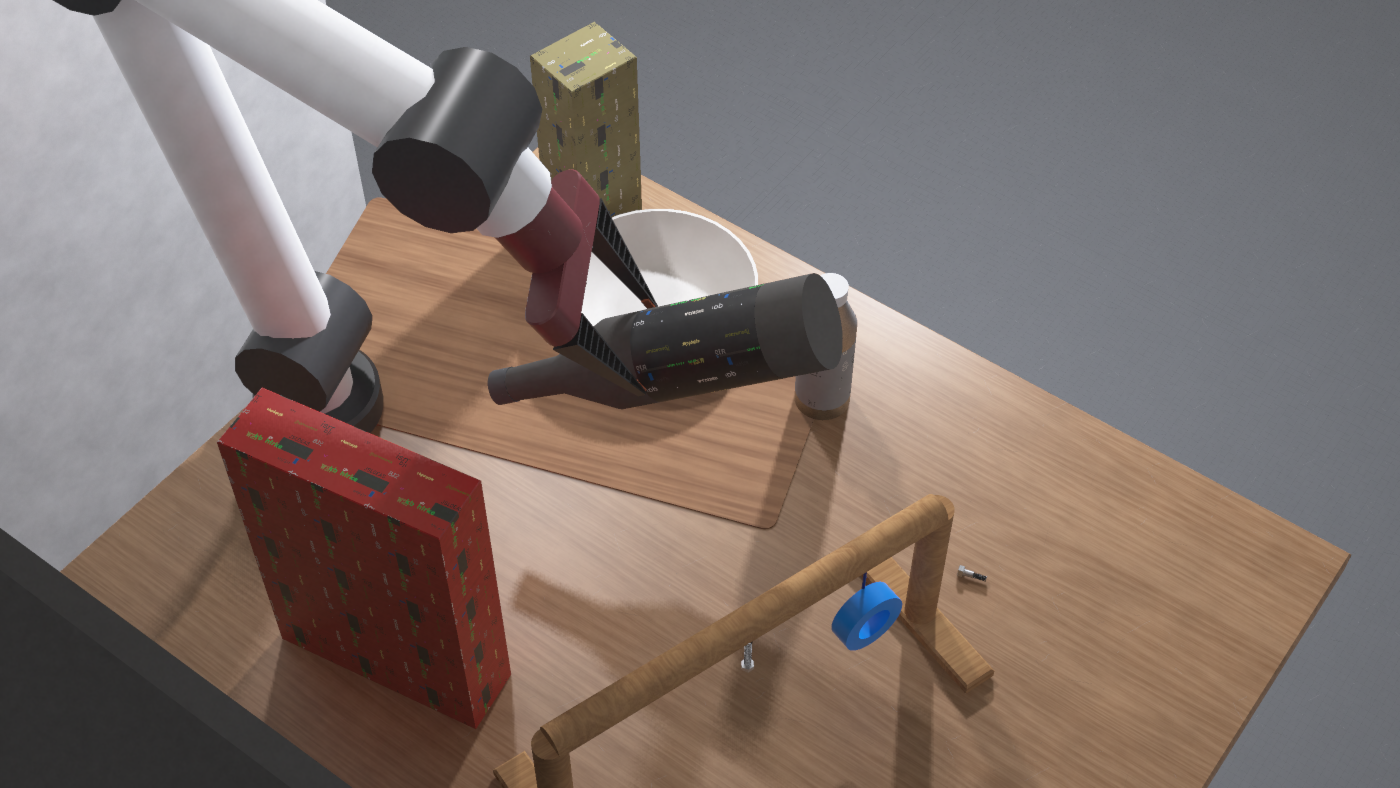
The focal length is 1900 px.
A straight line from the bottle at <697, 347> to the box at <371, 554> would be thirty centimetres long.
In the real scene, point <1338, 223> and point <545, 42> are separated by one hundred thirty-six centimetres, point to point.
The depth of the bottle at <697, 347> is one hundred forty-seven centimetres.
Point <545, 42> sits three hundred thirty-one centimetres from the camera.
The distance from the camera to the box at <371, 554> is one hundred forty-one centimetres.
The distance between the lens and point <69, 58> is one hundred eighty-five centimetres.
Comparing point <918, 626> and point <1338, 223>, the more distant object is point <1338, 223>.
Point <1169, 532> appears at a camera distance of one hundred sixty-seven centimetres.
